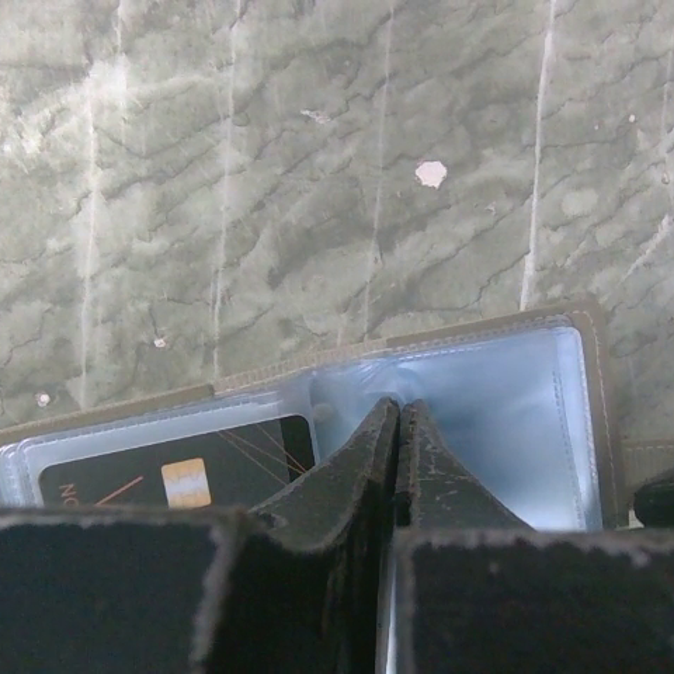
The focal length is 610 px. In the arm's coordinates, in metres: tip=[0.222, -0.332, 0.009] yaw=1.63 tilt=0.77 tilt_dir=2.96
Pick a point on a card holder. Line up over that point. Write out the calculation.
Card holder: at (504, 372)
Where the gripper would land: (396, 404)
Error right in the image ≈ 0.028 m
Error up in the image ≈ 0.008 m
Image right, in the arm's axes = (cos(yaw), sin(yaw)) = (cos(1.63), sin(1.63)) = (-0.059, 0.998)
Image up, in the arm's axes = (-sin(yaw), cos(yaw)) = (-0.998, -0.059)
Move = error right · image right + error up · image up = 0.028 · (-0.059, 0.998) + 0.008 · (-0.998, -0.059) = (-0.010, 0.027) m
Goal = tip + move = (0.222, -0.332) + (-0.010, 0.027) = (0.212, -0.305) m
Length of the move = √((-0.010)² + 0.027²) = 0.029 m
Already lined up (within 0.02 m)? 0.029 ≥ 0.02, so no
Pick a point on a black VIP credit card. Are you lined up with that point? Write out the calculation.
Black VIP credit card: at (228, 466)
Where the gripper would land: (396, 404)
Error right in the image ≈ -0.041 m
Error up in the image ≈ -0.009 m
Image right, in the arm's axes = (cos(yaw), sin(yaw)) = (cos(1.63), sin(1.63)) = (-0.059, 0.998)
Image up, in the arm's axes = (-sin(yaw), cos(yaw)) = (-0.998, -0.059)
Move = error right · image right + error up · image up = -0.041 · (-0.059, 0.998) + (-0.009) · (-0.998, -0.059) = (0.011, -0.040) m
Goal = tip + move = (0.222, -0.332) + (0.011, -0.040) = (0.233, -0.372) m
Length of the move = √(0.011² + (-0.040)²) = 0.041 m
Lined up (within 0.02 m)? 0.041 ≥ 0.02, so no
